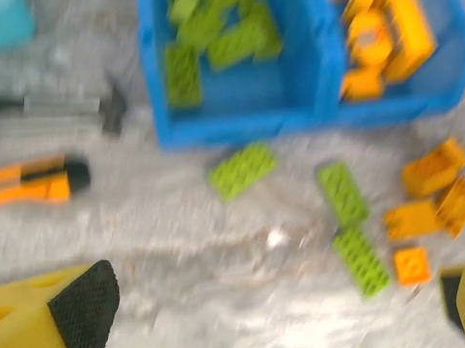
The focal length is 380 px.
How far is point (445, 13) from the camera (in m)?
0.39
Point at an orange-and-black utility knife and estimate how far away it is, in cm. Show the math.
Pixel: (23, 183)
Edge pixels: (24, 162), (28, 200)
Size in the image = √((28 - 24)² + (200 - 162)²) = 38 px
Actual size ≈ 3.5 cm
Depth = focal length × actual size / size in the image = 380 × 3.5 / 38 = 35.0 cm
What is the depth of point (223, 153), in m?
0.39
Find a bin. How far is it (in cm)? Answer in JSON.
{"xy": [303, 110], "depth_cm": 35.9}
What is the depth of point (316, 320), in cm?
35.1
